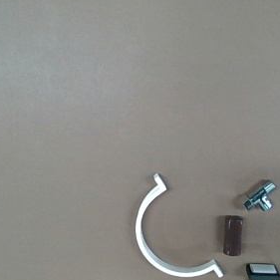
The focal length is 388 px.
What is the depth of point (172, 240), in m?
0.65
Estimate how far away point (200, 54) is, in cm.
60.5
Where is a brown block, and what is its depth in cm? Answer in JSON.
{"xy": [230, 234], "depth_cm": 62.2}
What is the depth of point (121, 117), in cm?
62.1
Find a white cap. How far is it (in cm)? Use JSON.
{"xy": [264, 274], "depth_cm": 62.9}
